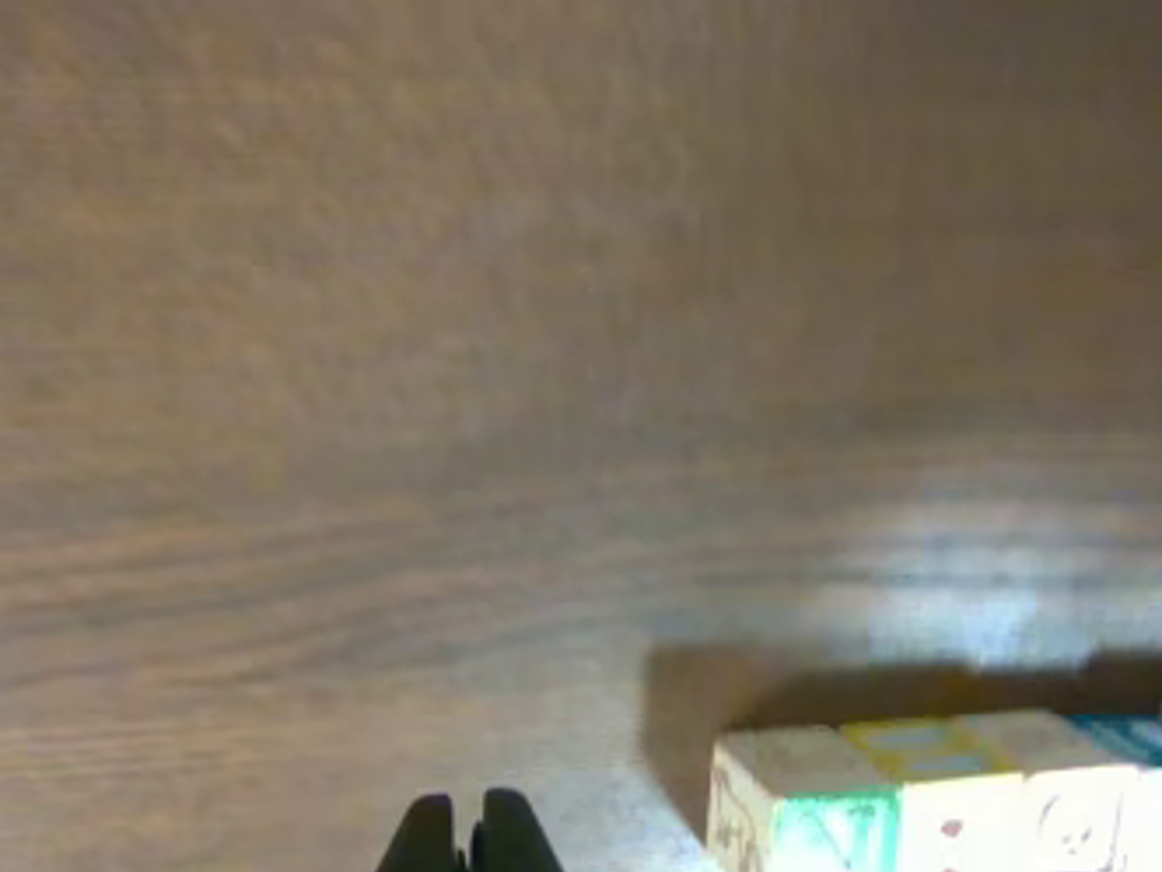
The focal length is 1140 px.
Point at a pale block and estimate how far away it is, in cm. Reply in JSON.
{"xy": [799, 838], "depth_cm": 23.6}
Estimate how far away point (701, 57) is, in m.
0.233
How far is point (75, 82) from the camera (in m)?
0.207
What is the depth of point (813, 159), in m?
0.242
